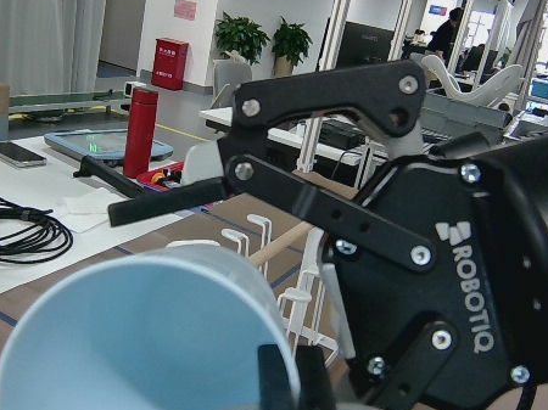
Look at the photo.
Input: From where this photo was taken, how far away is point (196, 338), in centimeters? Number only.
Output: 21.3
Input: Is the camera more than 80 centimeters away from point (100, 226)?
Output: yes
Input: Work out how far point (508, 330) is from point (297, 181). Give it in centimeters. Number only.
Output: 7.7
